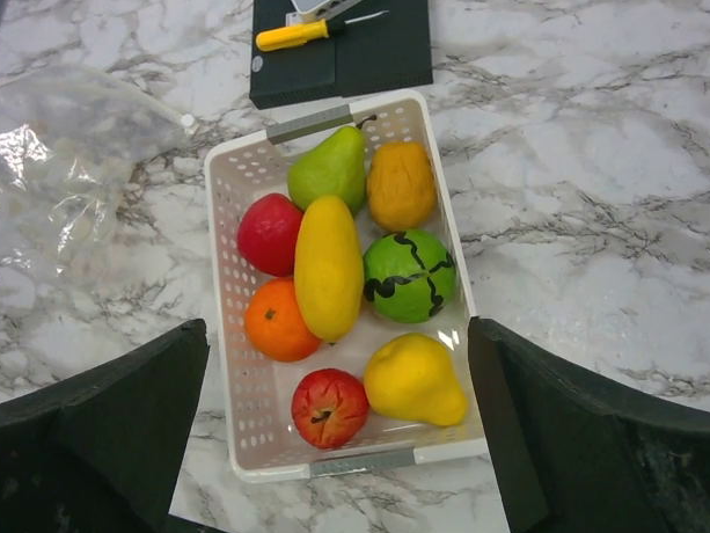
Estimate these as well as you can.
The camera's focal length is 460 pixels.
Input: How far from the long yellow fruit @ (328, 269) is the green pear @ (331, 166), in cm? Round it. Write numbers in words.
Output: Eleven centimetres.
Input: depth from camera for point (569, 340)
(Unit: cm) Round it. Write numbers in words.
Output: Thirty-nine centimetres.
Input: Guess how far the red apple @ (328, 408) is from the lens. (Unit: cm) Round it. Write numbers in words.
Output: Thirty-six centimetres.
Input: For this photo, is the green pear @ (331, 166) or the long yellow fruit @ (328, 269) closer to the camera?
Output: The long yellow fruit.
